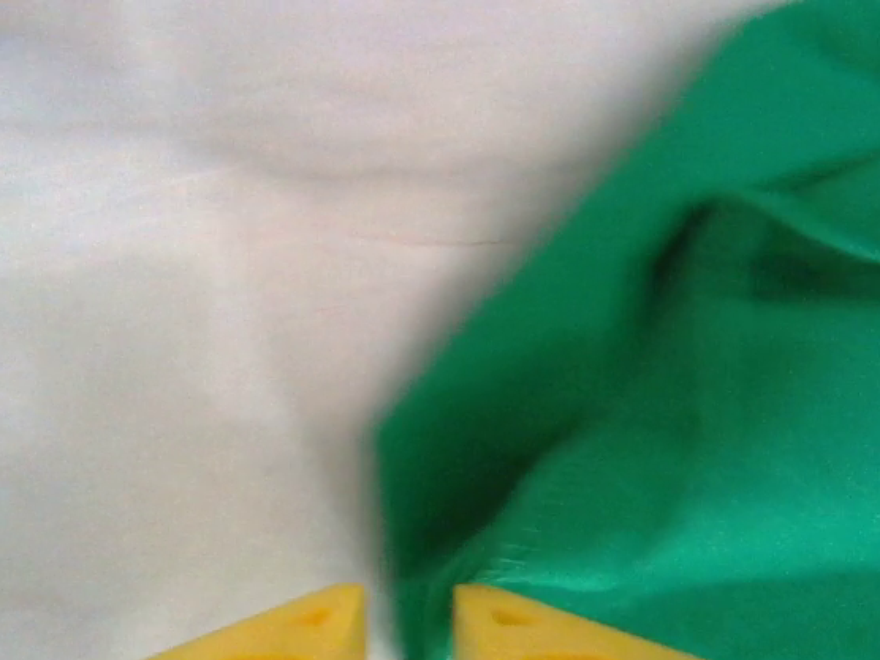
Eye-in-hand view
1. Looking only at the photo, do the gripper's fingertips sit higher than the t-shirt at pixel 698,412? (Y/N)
N
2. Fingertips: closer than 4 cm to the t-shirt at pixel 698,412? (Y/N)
N
